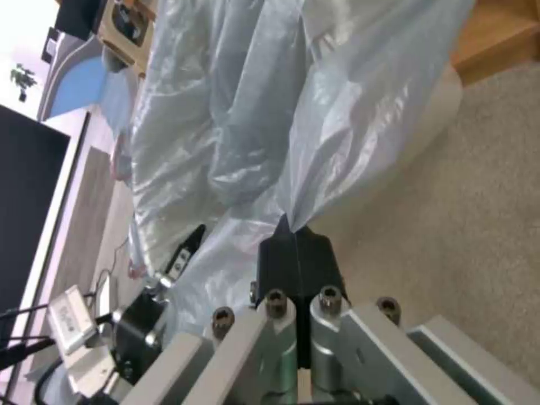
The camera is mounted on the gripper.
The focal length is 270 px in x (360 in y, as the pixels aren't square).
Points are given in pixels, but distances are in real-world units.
How far is point column 524, row 272 to point column 507, row 172? Reply in plain English.
Answer:
Roughly 10.1 cm.
Please report the distance between the lens and point column 467, row 283. Reply in plain English.
Answer:
Close to 36.1 cm.
Which is the closer of the two, point column 495, row 149 or point column 115, row 291? Reply in plain English.
Answer:
The nearer one is point column 495, row 149.
Let me know the depth of point column 513, row 146. Reply in plain English.
Answer:
Depth: 36.3 cm.
Point column 524, row 272: less than 70 cm from camera? Reply YES or NO.
Answer:
YES.
